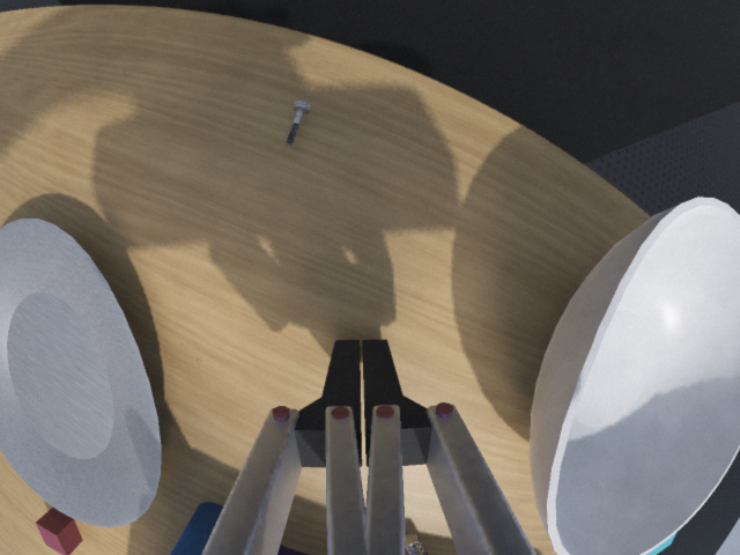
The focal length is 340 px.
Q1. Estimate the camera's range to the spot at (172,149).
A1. 122 millimetres

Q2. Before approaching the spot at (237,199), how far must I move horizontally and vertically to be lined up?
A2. left by 48 millimetres, up by 56 millimetres

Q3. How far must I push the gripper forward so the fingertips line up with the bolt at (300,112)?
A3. 28 millimetres

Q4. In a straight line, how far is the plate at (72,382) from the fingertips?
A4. 144 millimetres

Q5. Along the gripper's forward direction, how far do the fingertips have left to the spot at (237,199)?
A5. 22 millimetres

